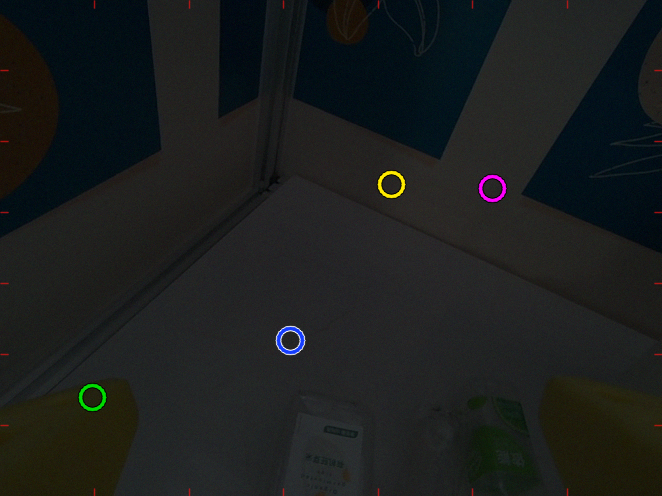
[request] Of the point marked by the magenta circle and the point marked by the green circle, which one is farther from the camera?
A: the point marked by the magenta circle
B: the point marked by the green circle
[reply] A
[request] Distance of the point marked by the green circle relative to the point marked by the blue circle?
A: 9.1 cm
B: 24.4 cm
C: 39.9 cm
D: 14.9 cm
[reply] C
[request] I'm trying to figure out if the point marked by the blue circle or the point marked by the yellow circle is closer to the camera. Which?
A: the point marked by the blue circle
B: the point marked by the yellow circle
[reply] A
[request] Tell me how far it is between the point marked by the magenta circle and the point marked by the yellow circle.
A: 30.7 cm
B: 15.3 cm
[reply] B
